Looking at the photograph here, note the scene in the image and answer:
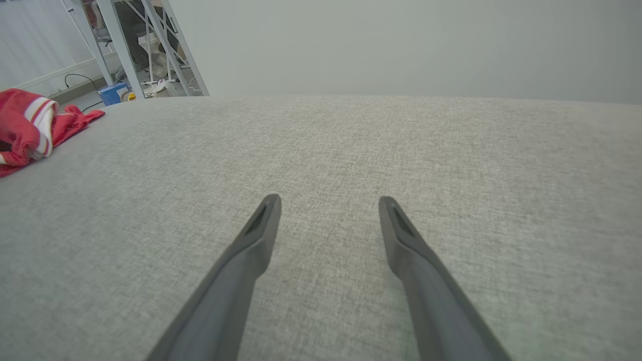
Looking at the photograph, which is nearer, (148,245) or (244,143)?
(148,245)

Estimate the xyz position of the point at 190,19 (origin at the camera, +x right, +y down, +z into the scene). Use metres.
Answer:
(-0.287, -0.357, 0.536)

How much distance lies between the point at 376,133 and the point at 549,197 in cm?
10.1

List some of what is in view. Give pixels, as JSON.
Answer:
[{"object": "garment", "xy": [25, 126]}]

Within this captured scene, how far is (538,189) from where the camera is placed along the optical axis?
0.113 m

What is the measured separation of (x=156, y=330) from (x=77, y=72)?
2978mm

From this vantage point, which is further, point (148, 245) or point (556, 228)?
point (148, 245)

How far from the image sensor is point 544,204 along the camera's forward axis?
0.106m

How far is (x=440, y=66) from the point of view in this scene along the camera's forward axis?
0.383 m

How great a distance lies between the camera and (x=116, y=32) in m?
0.837

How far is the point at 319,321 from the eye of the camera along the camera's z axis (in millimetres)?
84

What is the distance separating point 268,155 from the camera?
0.561ft

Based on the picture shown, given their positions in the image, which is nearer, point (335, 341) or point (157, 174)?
point (335, 341)

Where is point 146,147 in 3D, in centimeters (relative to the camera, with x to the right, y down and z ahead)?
(-15.5, -2.9, 21.7)

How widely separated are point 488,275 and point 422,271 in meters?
0.034

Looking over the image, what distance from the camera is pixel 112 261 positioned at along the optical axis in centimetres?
12.0

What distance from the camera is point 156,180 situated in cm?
16.9

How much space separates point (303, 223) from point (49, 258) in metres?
0.145
